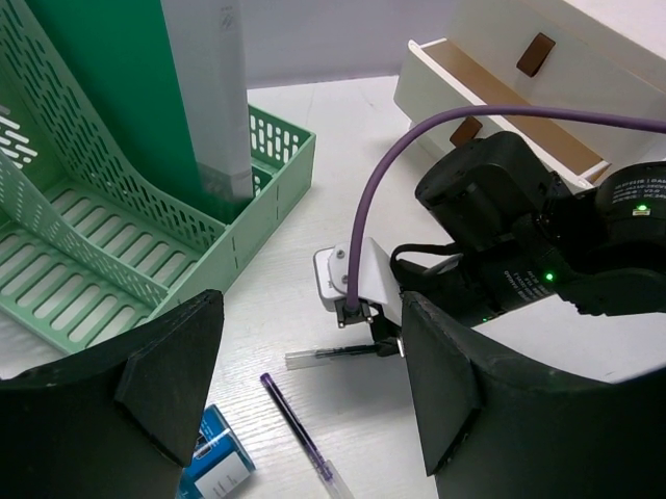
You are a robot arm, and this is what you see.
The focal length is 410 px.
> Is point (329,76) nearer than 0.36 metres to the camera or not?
no
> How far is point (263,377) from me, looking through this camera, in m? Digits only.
0.395
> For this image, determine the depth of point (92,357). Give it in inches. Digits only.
3.3
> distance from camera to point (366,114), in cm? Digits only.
63.1
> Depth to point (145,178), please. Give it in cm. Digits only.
42.8
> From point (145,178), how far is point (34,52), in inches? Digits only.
5.5
